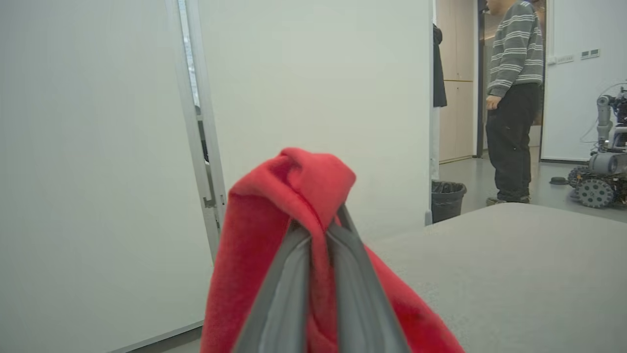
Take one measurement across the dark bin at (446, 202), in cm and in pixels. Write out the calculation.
Physical span ~ 15.3 cm
Edge pixels: (431, 202), (461, 202)
Apparent span = 461 - 431 = 30 px
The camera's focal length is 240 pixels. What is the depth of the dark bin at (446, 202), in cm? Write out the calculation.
Depth = focal length * physical span / apparent span = 240 * 15.3 / 30 = 122.4 cm
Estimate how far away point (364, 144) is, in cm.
99.5
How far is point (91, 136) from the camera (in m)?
0.629
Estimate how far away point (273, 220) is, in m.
0.100
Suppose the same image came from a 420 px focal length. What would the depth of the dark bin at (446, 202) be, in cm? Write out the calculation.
Depth = focal length * physical span / apparent span = 420 * 15.3 / 30 = 214.2 cm
